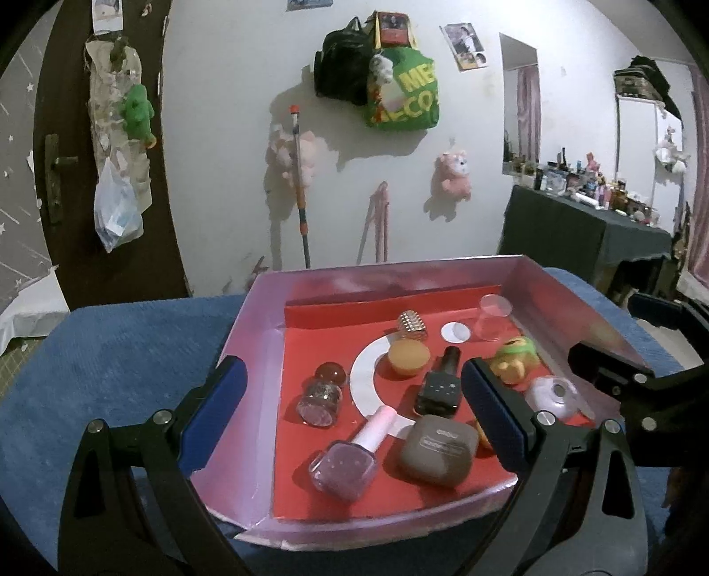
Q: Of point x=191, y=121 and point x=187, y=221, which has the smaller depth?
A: point x=191, y=121
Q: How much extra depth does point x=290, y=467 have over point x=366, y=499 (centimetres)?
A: 2.1 centimeters
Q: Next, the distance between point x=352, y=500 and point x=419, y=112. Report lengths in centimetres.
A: 121.1 centimeters
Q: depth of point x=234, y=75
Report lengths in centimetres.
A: 88.3 centimeters
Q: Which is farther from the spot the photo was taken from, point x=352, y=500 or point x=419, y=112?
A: point x=419, y=112
